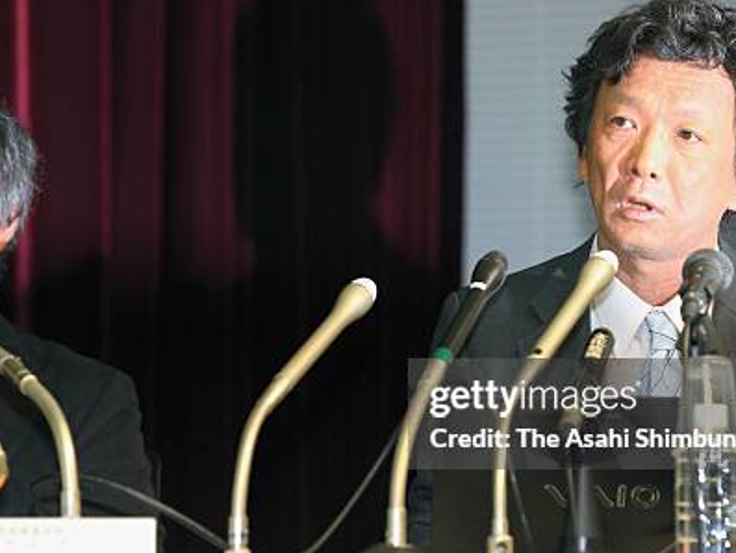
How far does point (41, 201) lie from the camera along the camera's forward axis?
7.63m

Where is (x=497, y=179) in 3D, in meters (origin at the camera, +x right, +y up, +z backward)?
(0.28, 0.21, -7.98)

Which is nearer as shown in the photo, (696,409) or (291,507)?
(696,409)

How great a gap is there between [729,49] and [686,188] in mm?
247

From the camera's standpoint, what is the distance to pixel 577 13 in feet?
25.9

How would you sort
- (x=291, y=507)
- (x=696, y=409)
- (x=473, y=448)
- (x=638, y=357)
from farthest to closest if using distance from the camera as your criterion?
1. (x=291, y=507)
2. (x=638, y=357)
3. (x=473, y=448)
4. (x=696, y=409)

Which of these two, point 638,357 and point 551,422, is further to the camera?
point 638,357

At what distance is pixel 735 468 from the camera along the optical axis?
4140 millimetres

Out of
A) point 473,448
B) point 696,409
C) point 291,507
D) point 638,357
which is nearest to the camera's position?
point 696,409

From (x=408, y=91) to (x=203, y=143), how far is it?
1.53 ft

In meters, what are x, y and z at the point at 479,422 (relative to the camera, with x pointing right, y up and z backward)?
(0.16, -0.21, -5.34)

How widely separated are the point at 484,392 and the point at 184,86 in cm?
224

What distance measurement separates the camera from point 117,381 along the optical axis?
20.7 feet

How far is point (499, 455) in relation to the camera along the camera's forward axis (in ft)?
13.4

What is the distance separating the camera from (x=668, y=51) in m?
6.10

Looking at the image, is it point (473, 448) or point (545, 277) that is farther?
point (545, 277)

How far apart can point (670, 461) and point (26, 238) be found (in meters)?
3.40

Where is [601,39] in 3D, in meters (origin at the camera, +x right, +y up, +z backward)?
(0.40, 0.40, -6.30)

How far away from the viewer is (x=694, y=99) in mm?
6046

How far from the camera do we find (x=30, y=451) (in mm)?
5905

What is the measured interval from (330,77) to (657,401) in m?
3.23

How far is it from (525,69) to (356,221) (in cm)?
50

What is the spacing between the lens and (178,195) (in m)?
7.74
